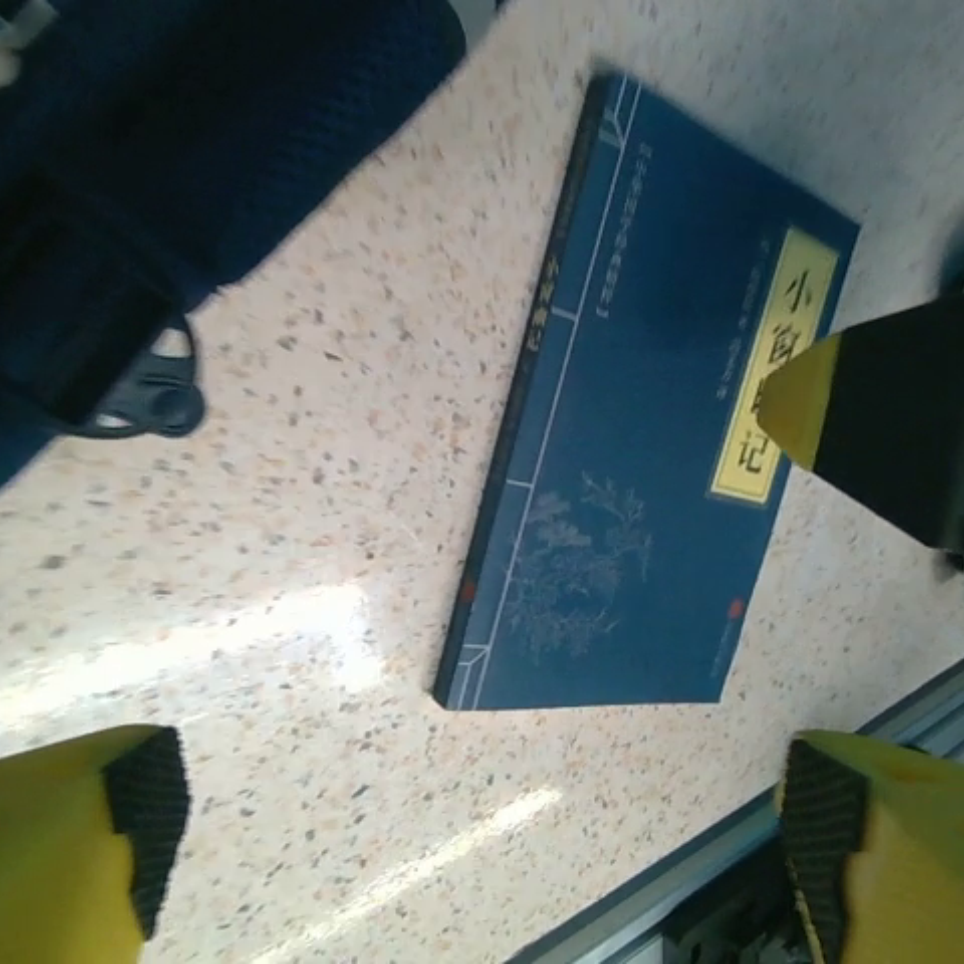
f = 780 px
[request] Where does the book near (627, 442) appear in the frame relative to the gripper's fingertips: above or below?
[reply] above
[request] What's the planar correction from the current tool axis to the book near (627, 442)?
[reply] 4.6 centimeters to the right, 2.6 centimeters down
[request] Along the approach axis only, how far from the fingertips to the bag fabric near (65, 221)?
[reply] 5.9 centimeters
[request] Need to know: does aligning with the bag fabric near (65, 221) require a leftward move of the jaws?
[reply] yep
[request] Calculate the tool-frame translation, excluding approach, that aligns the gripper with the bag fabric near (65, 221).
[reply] 6.6 centimeters to the left, 5.4 centimeters up
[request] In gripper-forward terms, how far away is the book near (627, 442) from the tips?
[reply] 15.4 centimeters
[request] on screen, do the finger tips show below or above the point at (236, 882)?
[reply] above
